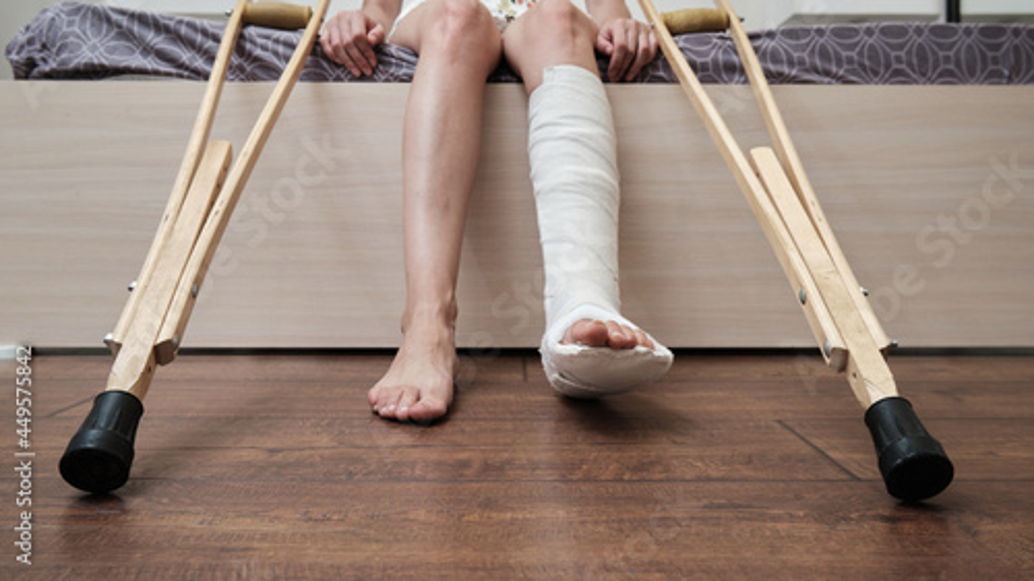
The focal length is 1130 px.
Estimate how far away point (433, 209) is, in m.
1.815
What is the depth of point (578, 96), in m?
1.866
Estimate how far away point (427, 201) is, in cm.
181.5
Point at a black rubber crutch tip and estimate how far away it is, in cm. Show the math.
Position in the image: (906, 451)
Endpoints: (879, 402), (931, 495)
Size in pixels = √((931 − 879)² + (495 − 402)²) = 107 px
True size ≈ 12.0 cm
Depth = focal length × true size / size in pixels = 1130 × 12.0 / 107 = 126.7 cm
